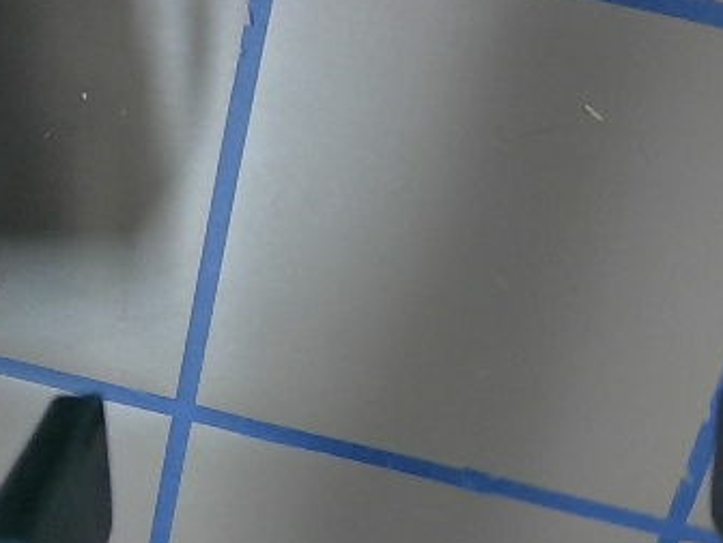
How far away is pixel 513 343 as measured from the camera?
18.04 inches

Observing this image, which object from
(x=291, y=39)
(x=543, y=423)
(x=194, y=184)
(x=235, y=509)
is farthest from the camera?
(x=235, y=509)

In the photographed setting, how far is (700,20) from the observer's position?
394mm

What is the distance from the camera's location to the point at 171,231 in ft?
1.49

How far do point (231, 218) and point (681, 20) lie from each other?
20.7 centimetres

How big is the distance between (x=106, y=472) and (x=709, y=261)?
34.2 centimetres

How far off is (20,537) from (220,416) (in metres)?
0.38

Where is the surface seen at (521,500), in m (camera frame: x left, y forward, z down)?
(-0.075, 0.490, 0.108)

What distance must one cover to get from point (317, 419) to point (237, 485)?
56 millimetres

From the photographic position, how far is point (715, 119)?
1.343 feet

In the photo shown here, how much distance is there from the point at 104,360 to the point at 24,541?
15.06 inches

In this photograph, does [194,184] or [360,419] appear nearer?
[194,184]

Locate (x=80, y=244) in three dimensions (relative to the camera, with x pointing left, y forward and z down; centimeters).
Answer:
(12.9, 46.0, -1.2)

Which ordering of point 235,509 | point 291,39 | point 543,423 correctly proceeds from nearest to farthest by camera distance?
point 291,39 < point 543,423 < point 235,509

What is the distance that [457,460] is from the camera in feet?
1.59

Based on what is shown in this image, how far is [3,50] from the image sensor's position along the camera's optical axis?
16.80 inches

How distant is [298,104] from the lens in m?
0.42

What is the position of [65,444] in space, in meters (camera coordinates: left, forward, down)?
(0.037, 0.128, 0.022)

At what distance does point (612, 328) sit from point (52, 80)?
0.880 ft

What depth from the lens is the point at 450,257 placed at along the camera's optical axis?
1.460 feet

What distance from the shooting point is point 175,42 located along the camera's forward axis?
0.42 meters

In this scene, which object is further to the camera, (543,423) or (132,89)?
(543,423)

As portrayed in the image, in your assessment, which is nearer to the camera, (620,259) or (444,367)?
(620,259)
